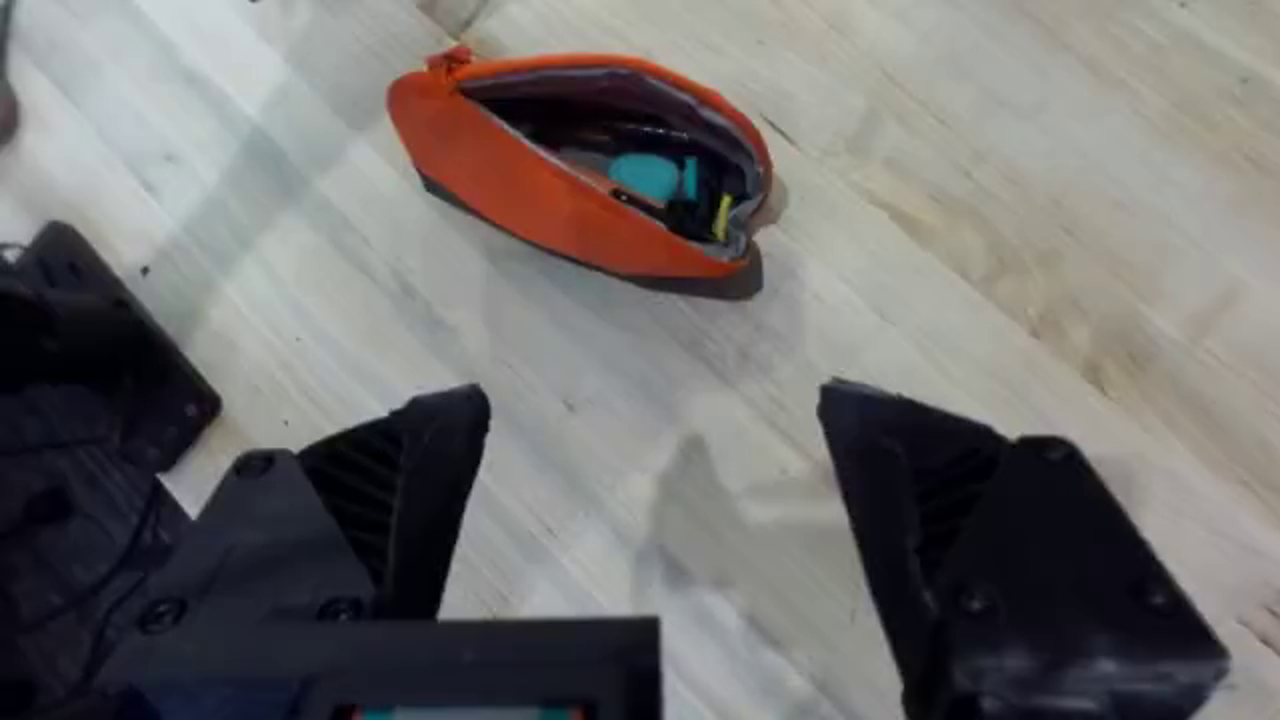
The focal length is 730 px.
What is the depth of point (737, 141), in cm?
37.1
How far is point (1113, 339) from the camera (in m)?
0.395
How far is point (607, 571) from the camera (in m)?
0.437
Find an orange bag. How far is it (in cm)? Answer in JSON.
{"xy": [531, 187], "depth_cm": 38.5}
